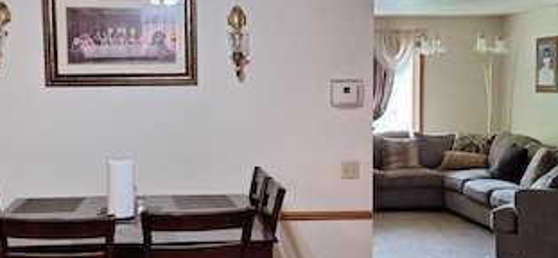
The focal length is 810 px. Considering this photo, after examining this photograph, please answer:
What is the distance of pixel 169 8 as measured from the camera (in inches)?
169

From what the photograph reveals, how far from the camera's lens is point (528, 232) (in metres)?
6.33

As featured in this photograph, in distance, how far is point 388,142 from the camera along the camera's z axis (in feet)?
30.2

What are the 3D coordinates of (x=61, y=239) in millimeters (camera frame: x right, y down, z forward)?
(-803, 408, 2989)

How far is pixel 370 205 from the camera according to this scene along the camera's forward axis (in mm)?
4514

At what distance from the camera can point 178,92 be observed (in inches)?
171

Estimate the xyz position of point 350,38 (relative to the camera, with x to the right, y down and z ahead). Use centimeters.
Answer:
(39, -49, 441)

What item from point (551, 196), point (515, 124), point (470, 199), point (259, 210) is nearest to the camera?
point (259, 210)

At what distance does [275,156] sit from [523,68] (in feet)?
19.5

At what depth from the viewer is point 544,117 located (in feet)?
29.6

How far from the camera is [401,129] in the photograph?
1015 centimetres

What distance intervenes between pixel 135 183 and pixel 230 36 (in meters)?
0.93

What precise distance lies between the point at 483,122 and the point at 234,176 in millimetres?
6420

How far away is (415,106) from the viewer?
10161mm

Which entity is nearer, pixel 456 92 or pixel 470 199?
pixel 470 199

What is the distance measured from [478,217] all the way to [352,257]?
3.76 metres

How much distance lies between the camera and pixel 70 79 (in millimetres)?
4246

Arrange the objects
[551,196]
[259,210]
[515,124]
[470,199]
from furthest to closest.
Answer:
1. [515,124]
2. [470,199]
3. [551,196]
4. [259,210]

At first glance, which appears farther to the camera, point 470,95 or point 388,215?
point 470,95

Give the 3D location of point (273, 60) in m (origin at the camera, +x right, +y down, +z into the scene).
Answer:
(-0.03, -0.37, 4.38)

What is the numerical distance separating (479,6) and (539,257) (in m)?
3.22

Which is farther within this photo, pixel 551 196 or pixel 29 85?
pixel 551 196

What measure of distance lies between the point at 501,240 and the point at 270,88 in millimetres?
2957
